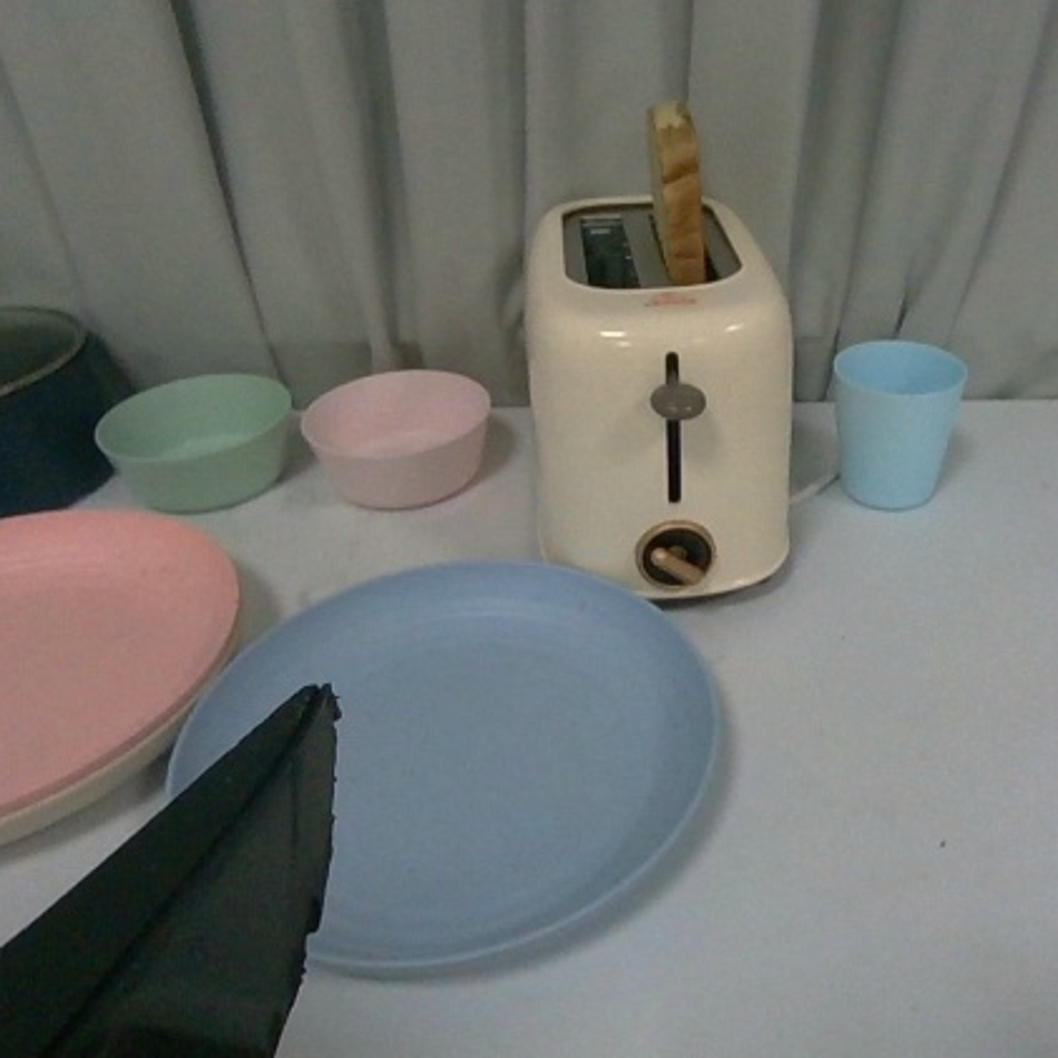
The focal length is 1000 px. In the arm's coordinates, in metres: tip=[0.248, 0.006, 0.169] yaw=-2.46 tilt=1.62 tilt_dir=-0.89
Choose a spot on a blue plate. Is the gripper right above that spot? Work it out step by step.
Blue plate: at (458, 752)
Where the gripper would land: below the picture
Gap right in the picture ≈ -0.086 m
Gap up in the picture ≈ 0.249 m
Picture right, in the arm's axes = (cos(yaw), sin(yaw)) = (cos(-2.46), sin(-2.46)) = (-0.777, -0.630)
Picture up, in the arm's axes = (-sin(yaw), cos(yaw)) = (0.630, -0.777)
Move = gap right * picture right + gap up * picture up = -0.086 * (-0.777, -0.630) + 0.249 * (0.630, -0.777) = (0.224, -0.139) m
New position = tip + move = (0.248, 0.006) + (0.224, -0.139) = (0.472, -0.133) m
Distance to move = sqrt(0.224^2 + (-0.139)^2) = 0.264 m
Lined up (within 0.02 m)? 0.264 >= 0.02, so no
